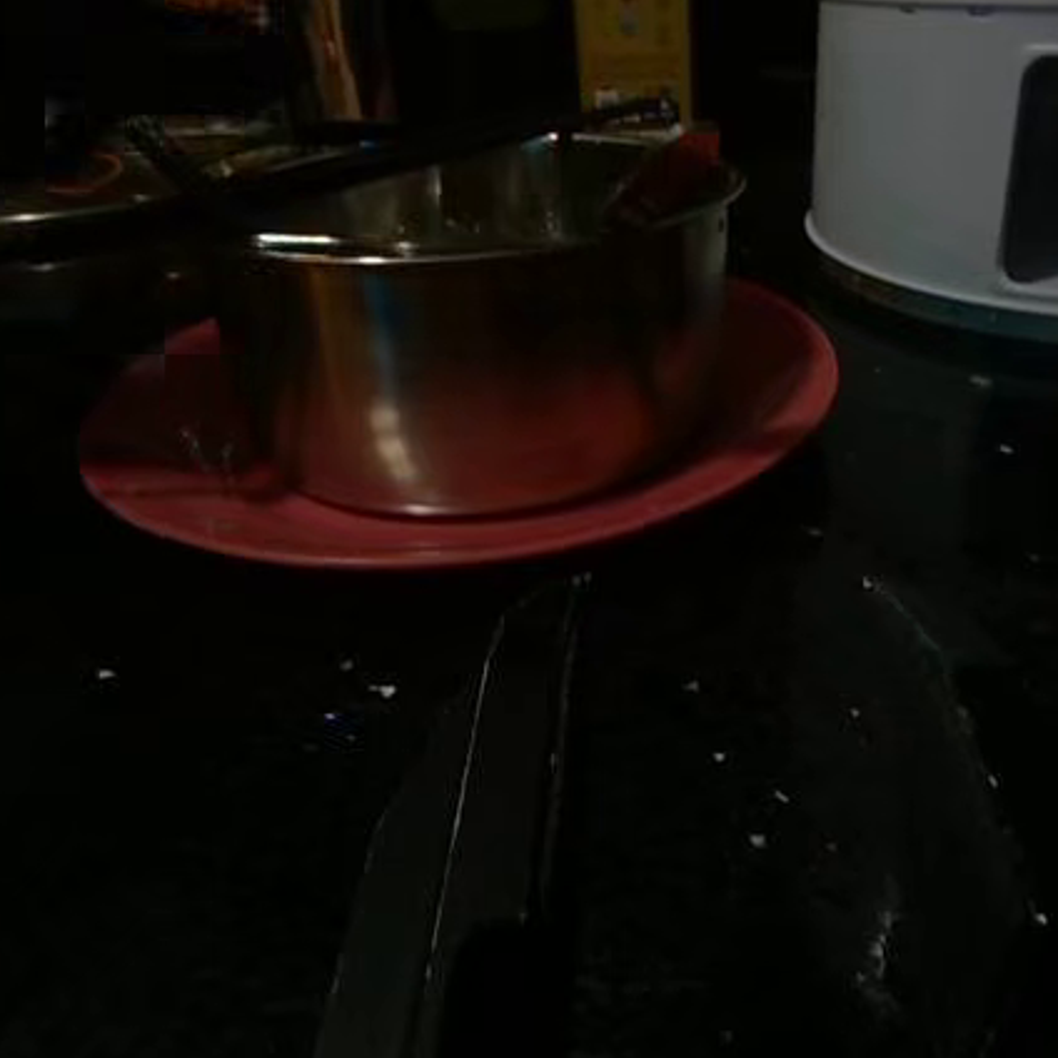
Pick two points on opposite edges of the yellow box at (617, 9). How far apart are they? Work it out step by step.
Actual span ≈ 6.8 cm
Opposite edges: (571, 9), (688, 11)
Span in the image = √((688 - 571)² + (11 - 9)²) = 117 px
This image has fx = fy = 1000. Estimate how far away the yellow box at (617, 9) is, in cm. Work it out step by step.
Distance = focal length · actual span / span in the image = 1000 · 6.8 / 117 = 58.1 cm
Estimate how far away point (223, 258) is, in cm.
23.4
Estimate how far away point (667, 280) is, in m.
0.25
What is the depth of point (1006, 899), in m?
0.07
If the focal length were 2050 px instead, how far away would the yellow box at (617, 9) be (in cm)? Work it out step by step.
Distance = focal length · actual span / span in the image = 2050 · 6.8 / 117 = 119.1 cm
